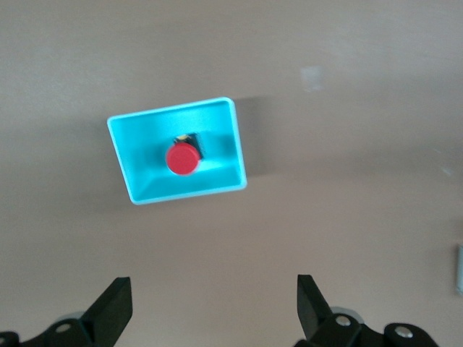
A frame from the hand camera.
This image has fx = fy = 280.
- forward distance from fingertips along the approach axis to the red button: 16 cm
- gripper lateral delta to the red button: left 5 cm
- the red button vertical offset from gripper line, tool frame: up 7 cm
